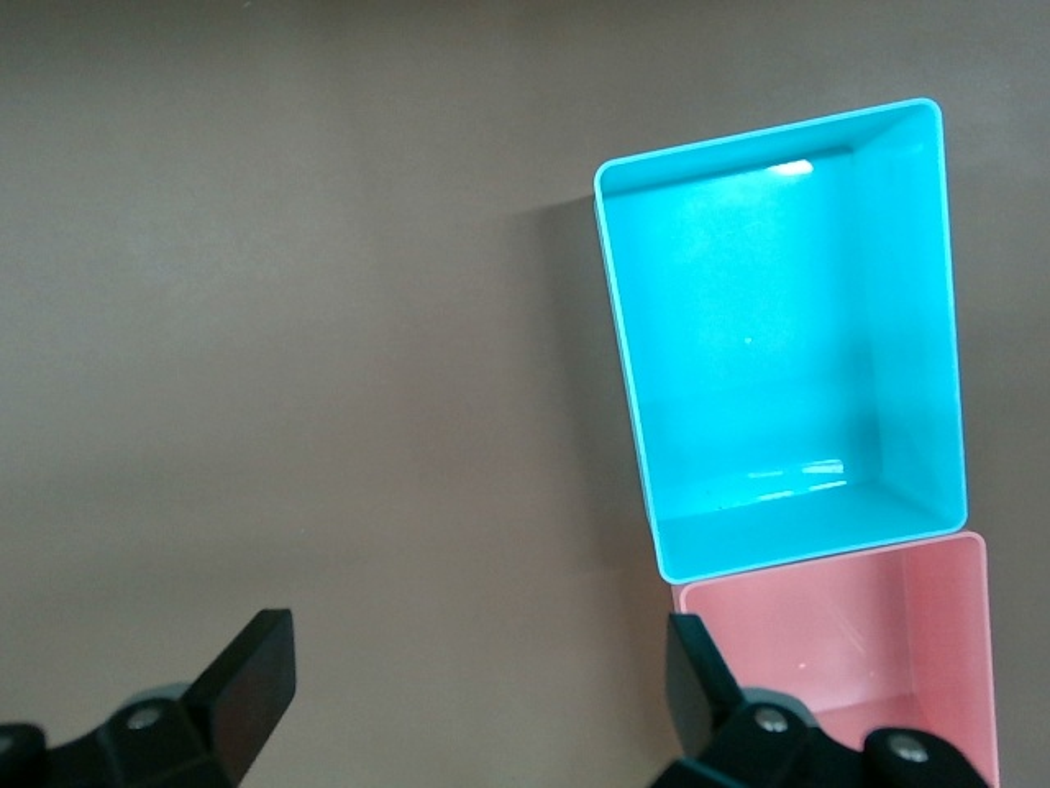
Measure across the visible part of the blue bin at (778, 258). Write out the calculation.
True span ≈ 31.9 cm
Edge pixels: (762, 130), (834, 551)
Span in pixels = √((834 − 762)² + (551 − 130)²) = 427 px
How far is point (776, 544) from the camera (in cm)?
51.1
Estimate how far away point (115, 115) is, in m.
0.523
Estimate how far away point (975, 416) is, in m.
0.569
